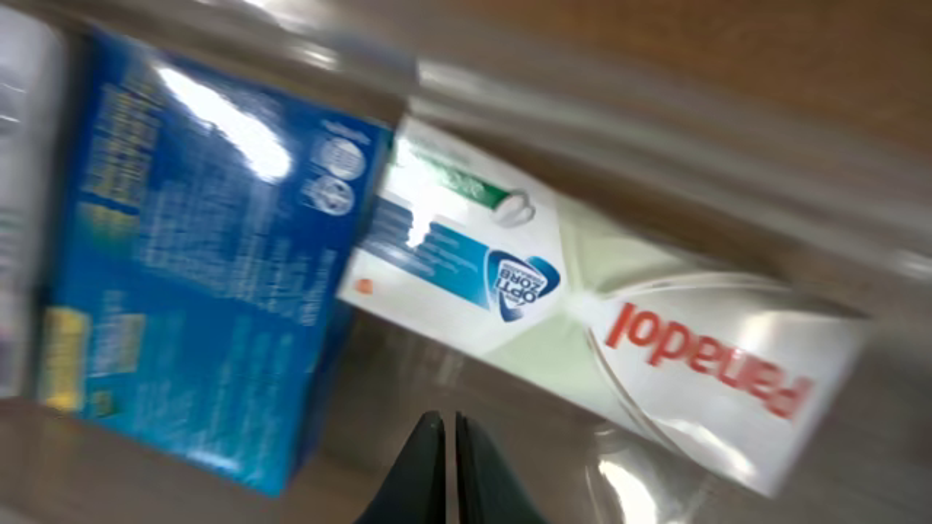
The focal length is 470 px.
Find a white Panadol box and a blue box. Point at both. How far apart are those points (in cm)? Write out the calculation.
White Panadol box: pixel (707, 357), depth ≈ 10.9 cm
Blue box: pixel (224, 173), depth ≈ 11.8 cm
Offset across the image ≈ 12.4 cm
Depth offset = 11.8 - 10.9 = 0.9 cm
Total distance = √(offset across the image² + depth offset²) = √(12.4² + 0.9²) = 12.4 cm
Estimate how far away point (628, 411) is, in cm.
11.5
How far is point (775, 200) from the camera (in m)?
0.13
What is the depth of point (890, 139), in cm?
12.7
